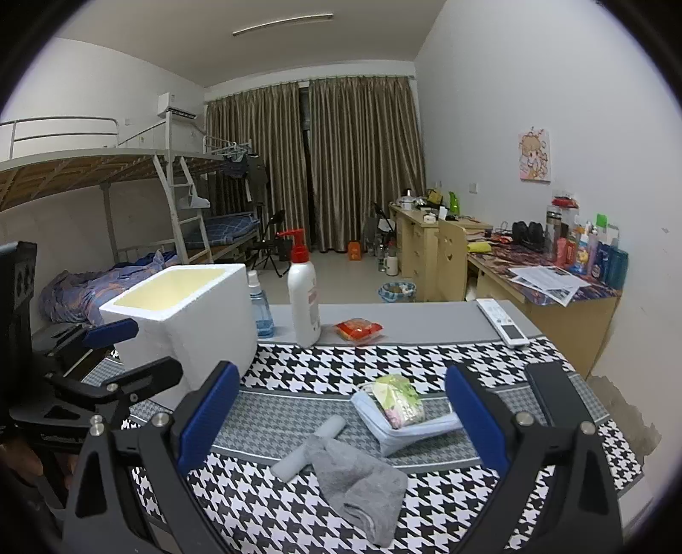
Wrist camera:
How far is the pump bottle at (304, 293) from where the picture was taken? Give it in cm. Reply in plain English. -> Maybe 40.7cm.
In this image, which is closer: the red snack packet at (358, 330) or the sock at (362, 481)? Reply in plain English. -> The closer one is the sock.
is the green-printed packet at (396, 396) further away than 60cm from cam
Reply YES or NO. -> NO
Answer this for the image: the pale roll at (292, 464) closer to the camera than the surface at (364, 234)? Reply YES or NO. -> YES
How much distance lies between the pump bottle at (304, 293) and the box at (187, 323), point to point? Give it in cm. Reply in plain English. -> Looks like 19.6cm.
distance camera the box at (187, 323)
Give it in cm. Reply in plain English. -> About 24.7cm.
Which has the larger depth value, the surface at (396, 348) or the surface at (152, 341)? Reply in plain English. -> The surface at (396, 348), I'd say.
